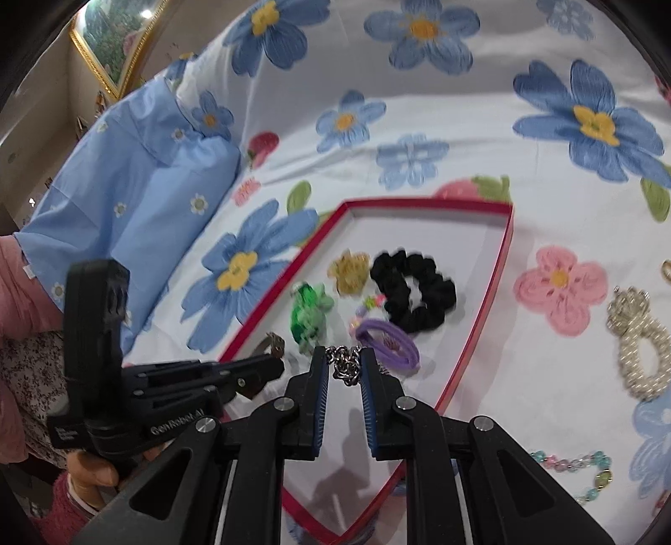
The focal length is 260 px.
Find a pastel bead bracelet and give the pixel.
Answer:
[583, 469]

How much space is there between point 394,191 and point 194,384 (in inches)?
12.47

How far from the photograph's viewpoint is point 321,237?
12.30 inches

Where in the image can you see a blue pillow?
(125, 184)

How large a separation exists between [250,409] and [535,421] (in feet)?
0.773

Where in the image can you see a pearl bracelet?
(640,348)

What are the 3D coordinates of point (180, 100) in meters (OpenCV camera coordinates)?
(-0.476, -0.554, 0.501)

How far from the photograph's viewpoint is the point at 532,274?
0.163m

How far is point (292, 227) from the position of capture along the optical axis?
37.5 cm

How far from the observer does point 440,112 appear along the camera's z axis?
1.012ft

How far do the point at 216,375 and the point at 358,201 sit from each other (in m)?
0.255

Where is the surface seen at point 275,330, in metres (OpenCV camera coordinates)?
(-0.071, 0.047, 0.269)

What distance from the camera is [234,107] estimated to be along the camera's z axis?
1.543ft

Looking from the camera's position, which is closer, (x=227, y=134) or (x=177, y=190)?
(x=177, y=190)

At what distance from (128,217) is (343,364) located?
737mm

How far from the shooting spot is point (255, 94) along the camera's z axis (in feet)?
1.391

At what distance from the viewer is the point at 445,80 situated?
11.10 inches

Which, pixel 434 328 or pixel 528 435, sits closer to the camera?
pixel 528 435

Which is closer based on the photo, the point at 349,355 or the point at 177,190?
the point at 349,355

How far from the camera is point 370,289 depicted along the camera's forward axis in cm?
24.4
